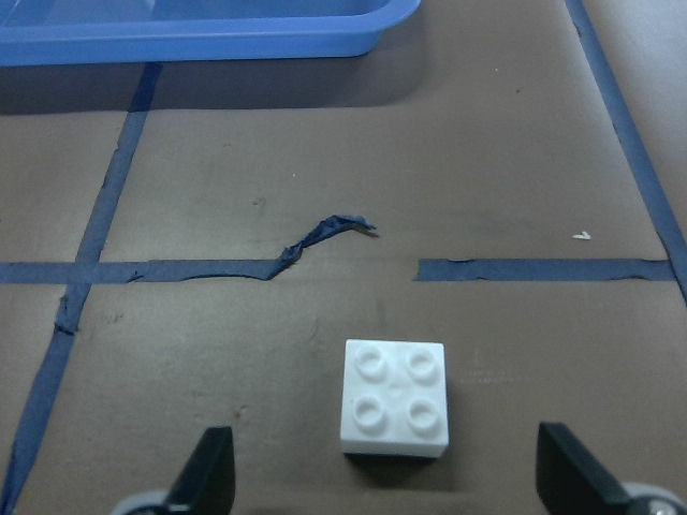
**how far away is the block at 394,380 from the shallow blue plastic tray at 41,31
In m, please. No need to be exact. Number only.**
0.23

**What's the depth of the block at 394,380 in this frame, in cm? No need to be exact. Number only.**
15

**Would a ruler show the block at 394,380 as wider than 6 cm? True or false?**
false

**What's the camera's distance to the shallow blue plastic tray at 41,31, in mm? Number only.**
237

